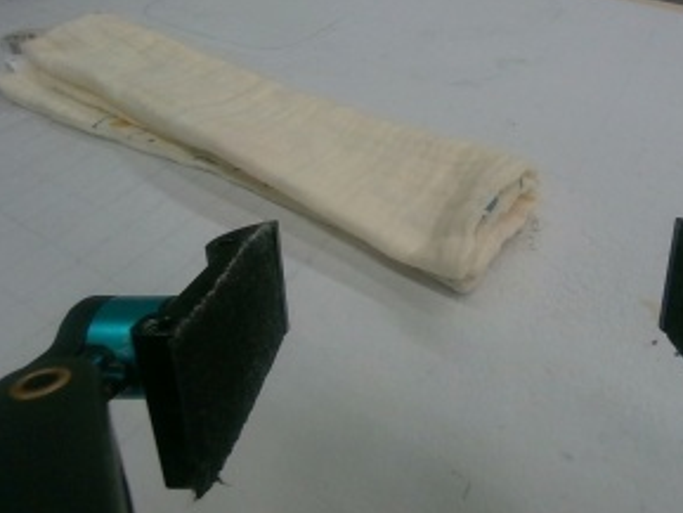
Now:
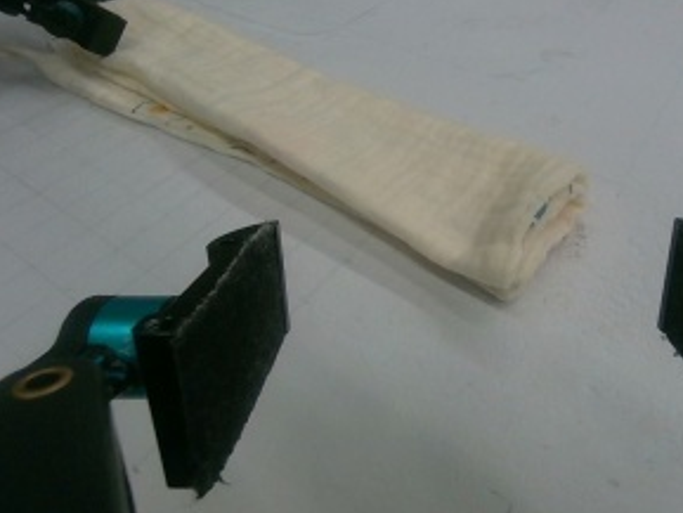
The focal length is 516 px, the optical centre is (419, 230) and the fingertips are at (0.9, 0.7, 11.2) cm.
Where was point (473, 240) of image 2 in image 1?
[429, 235]
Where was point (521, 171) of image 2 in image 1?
[474, 169]
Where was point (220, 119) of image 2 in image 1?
[182, 130]
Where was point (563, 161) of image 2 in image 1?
[514, 158]
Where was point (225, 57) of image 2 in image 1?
[187, 72]
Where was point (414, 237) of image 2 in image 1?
[372, 235]
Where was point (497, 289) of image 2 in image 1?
[452, 280]
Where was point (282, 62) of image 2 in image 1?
[243, 75]
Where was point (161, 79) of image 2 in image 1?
[122, 94]
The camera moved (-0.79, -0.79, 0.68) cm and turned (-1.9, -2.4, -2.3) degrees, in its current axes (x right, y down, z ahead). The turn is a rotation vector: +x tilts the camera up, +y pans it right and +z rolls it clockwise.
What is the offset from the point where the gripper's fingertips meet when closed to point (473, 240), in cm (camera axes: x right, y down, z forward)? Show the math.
In image 1: (429, 235)
Lens distortion: small
Corrected for the turn = (429, 235) rotated by (1.9, 2.4, 2.3) degrees = (451, 219)
Disparity in x = 451 - 473 = -22 px
Pixels from centre = 451 - 419 = 32 px
Depth = (focal length · move right - pixels from centre · move ahead) / disparity = (516 · (-0.79) - 32 · 0.68) / (-22) = (-407.64 - 21.76) / (-22) = -429.4 / (-22) = 19.5 cm
Right of the camera = (x - centre x) · depth / focal length = (473 - 419) · 19.5 / 516 = 2.0 cm
Down from the camera = (y - centre y) · depth / focal length = (240 - 230) · 19.5 / 516 = 0.4 cm
From the fingertips = (right, down, depth) - fingertips = (2.0, 0.4, 19.5) - (0.9, 0.7, 11.2) = (1.1, -0.3, 8.3) cm
Would the fingertips close on that exact spot? no
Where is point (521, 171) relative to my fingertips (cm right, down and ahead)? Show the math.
In image 1: (474, 169)
Lens distortion: small
Corrected for the turn = (474, 169) rotated by (1.9, 2.4, 2.3) degrees = (499, 154)
Disparity in x = 499 - 521 = -22 px
Pixels from centre = 499 - 419 = 80 px
Depth = (focal length · move right - pixels from centre · move ahead) / disparity = (516 · (-0.79) - 80 · 0.68) / (-22) = (-407.64 - 54.4) / (-22) = -462.04 / (-22) = 21.0 cm
Right of the camera = (x - centre x) · depth / focal length = (521 - 419) · 21.0 / 516 = 4.2 cm
Down from the camera = (y - centre y) · depth / focal length = (171 - 230) · 21.0 / 516 = -2.4 cm
From the fingertips = (right, down, depth) - fingertips = (4.2, -2.4, 21.0) - (0.9, 0.7, 11.2) = (3.3, -3.1, 9.8) cm
Would the fingertips close on that exact spot? no
